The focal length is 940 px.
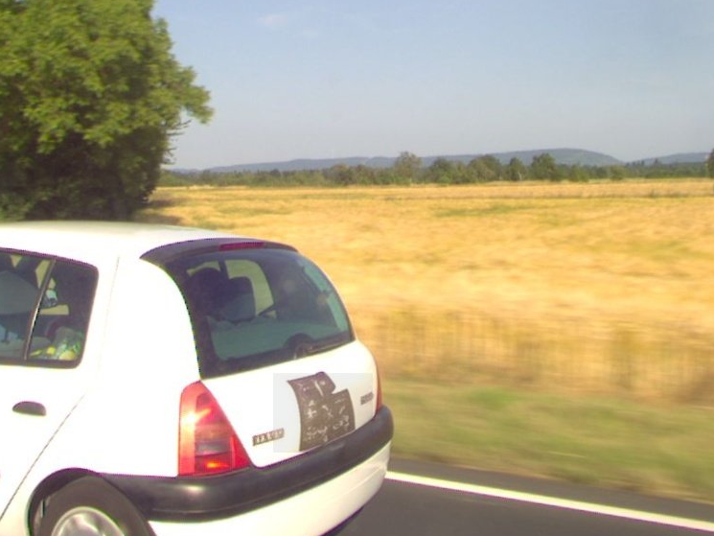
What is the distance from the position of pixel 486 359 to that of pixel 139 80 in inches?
809

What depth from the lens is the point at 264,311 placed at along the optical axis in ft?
9.86

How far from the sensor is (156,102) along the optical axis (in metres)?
27.8

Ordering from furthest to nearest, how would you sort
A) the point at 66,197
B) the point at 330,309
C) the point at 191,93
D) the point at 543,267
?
the point at 66,197 > the point at 191,93 > the point at 543,267 > the point at 330,309

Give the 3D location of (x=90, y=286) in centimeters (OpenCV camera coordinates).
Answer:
(-102, 7, 350)

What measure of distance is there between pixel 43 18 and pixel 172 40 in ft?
31.2

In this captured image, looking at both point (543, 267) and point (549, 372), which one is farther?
point (543, 267)

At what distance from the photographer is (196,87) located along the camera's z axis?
29686 millimetres

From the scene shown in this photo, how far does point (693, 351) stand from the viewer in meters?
8.97

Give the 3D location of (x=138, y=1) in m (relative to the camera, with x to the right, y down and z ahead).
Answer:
(-6.78, -7.92, 28.17)

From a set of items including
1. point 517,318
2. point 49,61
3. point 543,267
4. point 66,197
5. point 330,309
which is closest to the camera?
point 330,309

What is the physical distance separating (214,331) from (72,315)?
0.80m

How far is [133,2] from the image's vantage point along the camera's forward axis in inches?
975

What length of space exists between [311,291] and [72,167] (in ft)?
107

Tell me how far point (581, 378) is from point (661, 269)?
956 centimetres

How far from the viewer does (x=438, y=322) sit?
9.49 m

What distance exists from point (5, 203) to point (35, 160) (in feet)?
9.75

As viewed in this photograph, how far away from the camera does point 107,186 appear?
3753 cm

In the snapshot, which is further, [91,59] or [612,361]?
[91,59]

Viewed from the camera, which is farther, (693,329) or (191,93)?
(191,93)

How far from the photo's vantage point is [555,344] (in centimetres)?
909

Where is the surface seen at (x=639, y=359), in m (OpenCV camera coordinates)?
(2.59, 0.79, 9.13)

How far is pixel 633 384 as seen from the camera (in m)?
8.91
